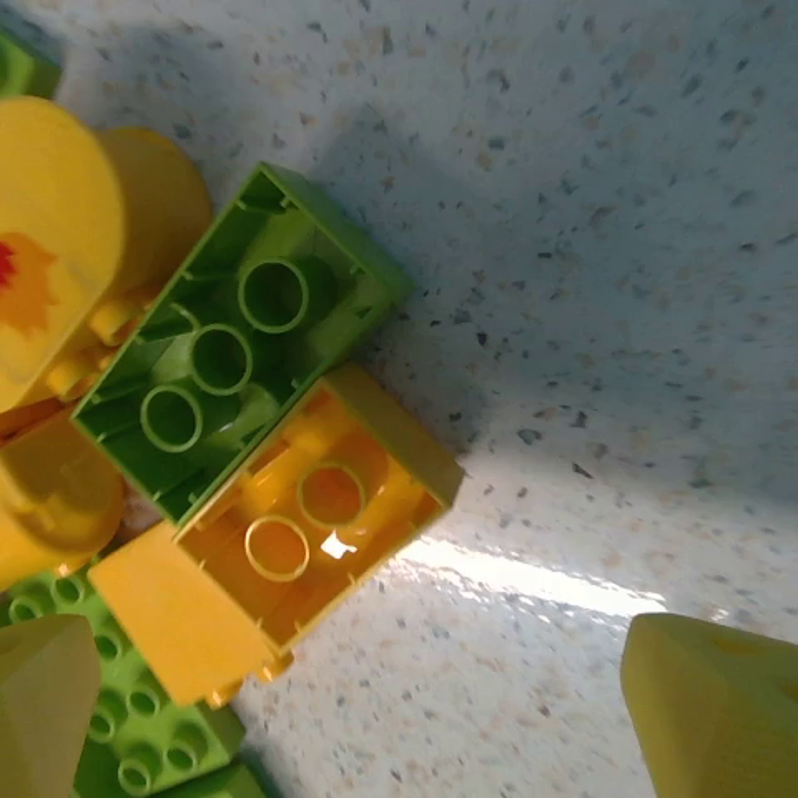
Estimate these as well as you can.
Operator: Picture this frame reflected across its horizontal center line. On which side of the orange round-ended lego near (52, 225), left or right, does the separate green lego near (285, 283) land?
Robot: right
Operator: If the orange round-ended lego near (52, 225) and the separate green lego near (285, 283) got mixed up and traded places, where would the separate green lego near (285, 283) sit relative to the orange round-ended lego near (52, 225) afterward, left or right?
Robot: left
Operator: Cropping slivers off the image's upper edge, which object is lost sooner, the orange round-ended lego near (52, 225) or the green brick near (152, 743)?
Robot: the orange round-ended lego
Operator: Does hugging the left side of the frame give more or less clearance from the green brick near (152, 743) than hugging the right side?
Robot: less
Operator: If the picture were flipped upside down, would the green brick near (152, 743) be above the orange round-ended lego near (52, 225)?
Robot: yes
